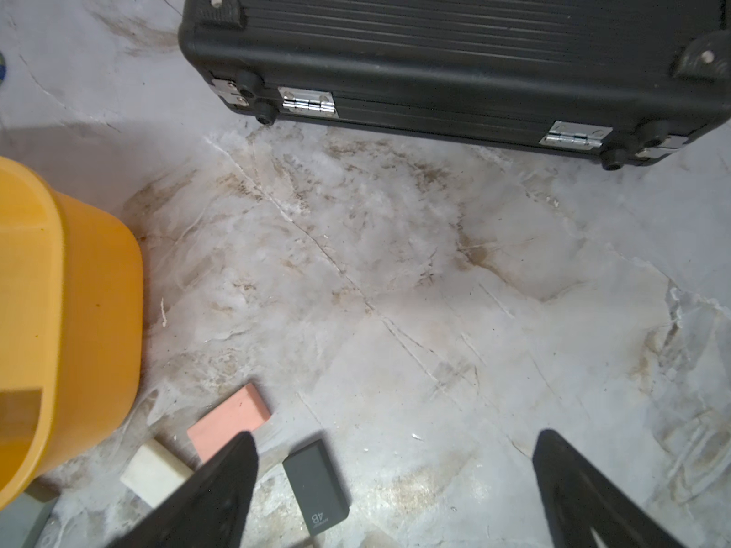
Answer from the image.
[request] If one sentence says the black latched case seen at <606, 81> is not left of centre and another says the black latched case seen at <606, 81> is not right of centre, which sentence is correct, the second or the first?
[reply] The first
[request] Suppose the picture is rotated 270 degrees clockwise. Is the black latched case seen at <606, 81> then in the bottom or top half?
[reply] Top
